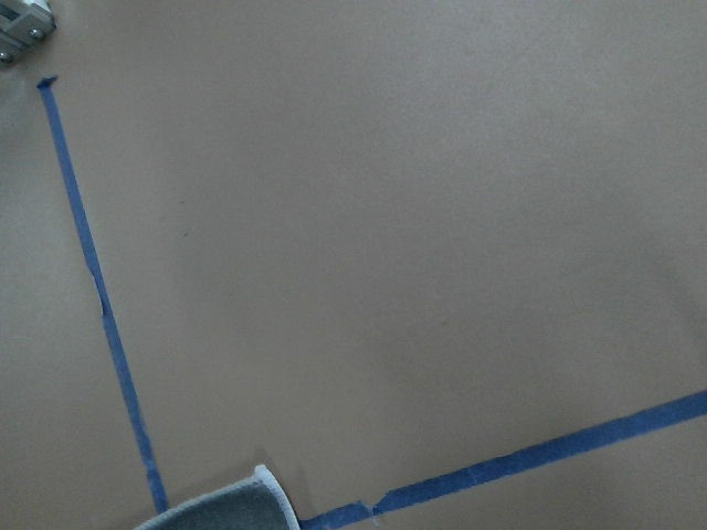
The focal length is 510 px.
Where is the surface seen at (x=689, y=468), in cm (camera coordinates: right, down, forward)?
(15.2, 9.3, 23.0)

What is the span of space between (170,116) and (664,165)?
291mm

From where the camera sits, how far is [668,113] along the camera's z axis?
245 millimetres

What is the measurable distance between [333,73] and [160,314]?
185 millimetres

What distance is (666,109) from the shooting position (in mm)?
246

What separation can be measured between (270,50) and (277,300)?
0.16 meters

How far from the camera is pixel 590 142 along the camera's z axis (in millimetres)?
255

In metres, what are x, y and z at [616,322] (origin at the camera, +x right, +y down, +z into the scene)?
(0.126, 0.029, 0.245)

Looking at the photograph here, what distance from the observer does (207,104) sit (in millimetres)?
330

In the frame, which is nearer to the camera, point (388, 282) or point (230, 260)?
point (388, 282)

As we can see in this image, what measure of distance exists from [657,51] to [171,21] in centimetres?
29.5

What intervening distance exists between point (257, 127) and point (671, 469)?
284 millimetres

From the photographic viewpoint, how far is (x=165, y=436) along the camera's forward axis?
31.9 cm

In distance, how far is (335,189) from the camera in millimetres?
297

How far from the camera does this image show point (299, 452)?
0.950ft

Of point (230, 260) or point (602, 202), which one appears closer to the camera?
point (602, 202)

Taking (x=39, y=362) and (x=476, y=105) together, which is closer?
(x=476, y=105)

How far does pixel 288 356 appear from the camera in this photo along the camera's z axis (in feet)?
0.97

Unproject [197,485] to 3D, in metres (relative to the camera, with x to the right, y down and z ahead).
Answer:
(-0.095, 0.134, 0.309)

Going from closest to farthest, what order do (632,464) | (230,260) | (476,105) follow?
(632,464)
(476,105)
(230,260)

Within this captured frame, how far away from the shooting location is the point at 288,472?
0.29m

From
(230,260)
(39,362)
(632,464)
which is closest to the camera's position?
(632,464)

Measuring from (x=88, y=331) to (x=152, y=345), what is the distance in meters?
0.05
